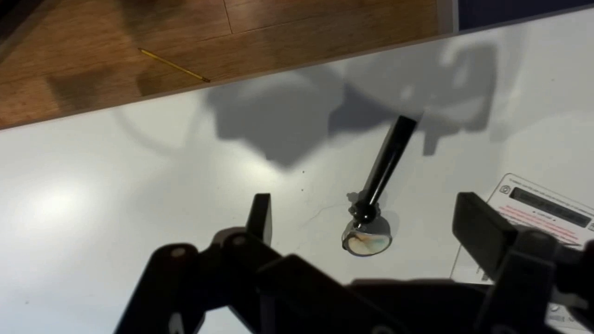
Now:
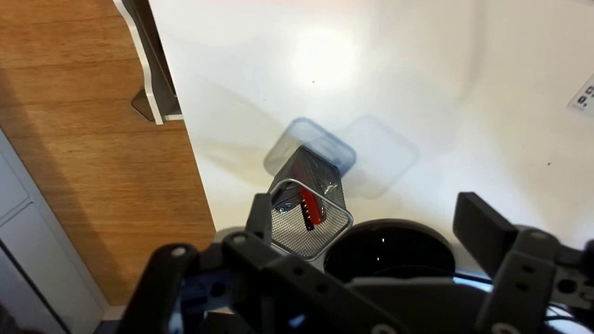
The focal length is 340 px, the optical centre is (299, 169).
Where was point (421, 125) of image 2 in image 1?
out of view
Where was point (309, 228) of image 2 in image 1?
out of view
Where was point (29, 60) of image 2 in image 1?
out of view
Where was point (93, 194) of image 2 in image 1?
out of view
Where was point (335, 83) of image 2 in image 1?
out of view
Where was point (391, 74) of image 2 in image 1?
out of view
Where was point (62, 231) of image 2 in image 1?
out of view
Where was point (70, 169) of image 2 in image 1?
out of view
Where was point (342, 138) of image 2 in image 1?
out of view
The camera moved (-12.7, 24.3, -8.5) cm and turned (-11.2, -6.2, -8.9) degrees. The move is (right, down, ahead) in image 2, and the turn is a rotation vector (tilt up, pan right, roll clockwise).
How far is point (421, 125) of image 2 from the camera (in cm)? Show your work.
Same point in image 1: out of view, so can't triangulate
Estimated depth ≈ 43.0 cm
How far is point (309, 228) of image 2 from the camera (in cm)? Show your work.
Same point in image 1: out of view, so can't triangulate
Estimated depth ≈ 44.4 cm
